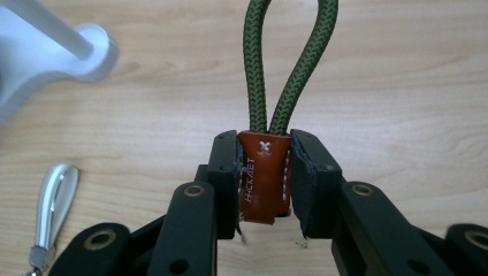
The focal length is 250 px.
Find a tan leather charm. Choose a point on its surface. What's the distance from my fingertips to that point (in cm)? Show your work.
Where the fingertips would meet: at (263, 156), depth ≈ 11.2 cm
Tan leather charm: at (266, 162), depth ≈ 9.3 cm
Ahead = object depth − fingertip depth = 9.3 − 11.2 = -1.9 cm
Right of the fingertips ≈ 0.0 cm
Down from the fingertips ≈ 0.1 cm
Total distance = √(ahead² + right² + down²) = √((-1.9)² + 0.0² + 0.1²) = 1.9 cm
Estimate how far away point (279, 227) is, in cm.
19.5
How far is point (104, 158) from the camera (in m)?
0.23
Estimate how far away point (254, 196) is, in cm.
9.5
